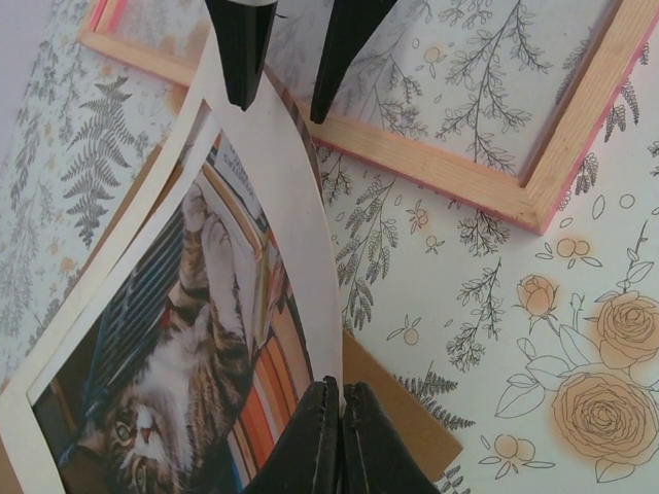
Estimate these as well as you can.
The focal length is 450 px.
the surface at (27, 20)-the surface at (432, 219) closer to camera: the surface at (432, 219)
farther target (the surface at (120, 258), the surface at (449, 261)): the surface at (120, 258)
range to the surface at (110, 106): 15.8 inches
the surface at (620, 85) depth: 7.6 inches
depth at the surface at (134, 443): 12.6 inches
